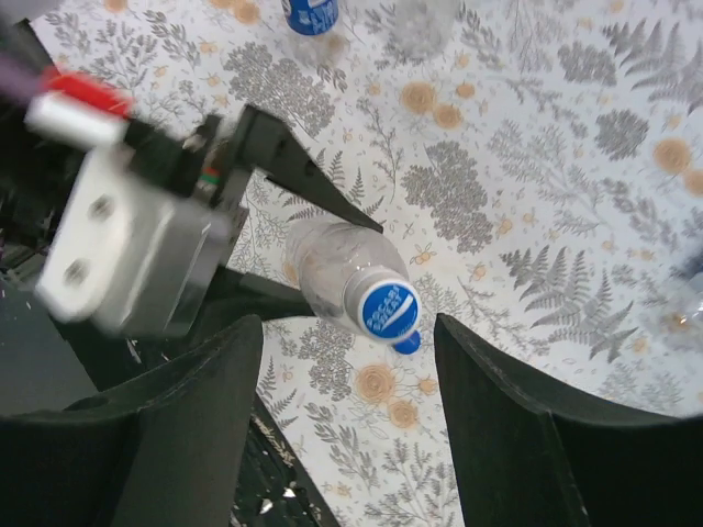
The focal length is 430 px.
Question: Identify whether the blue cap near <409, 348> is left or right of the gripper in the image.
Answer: right

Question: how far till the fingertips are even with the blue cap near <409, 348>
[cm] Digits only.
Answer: 14.1

